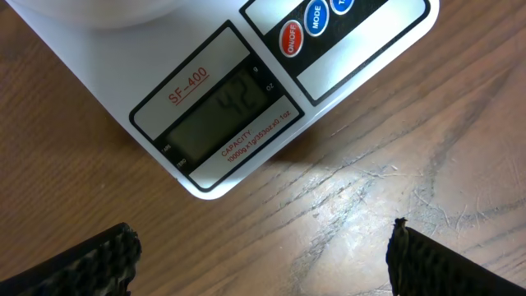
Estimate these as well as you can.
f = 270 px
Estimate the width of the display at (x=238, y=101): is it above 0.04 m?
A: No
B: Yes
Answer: A
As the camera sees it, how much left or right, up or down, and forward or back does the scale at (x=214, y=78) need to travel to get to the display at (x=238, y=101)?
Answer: 0.011 m right, 0.010 m down, 0.004 m forward
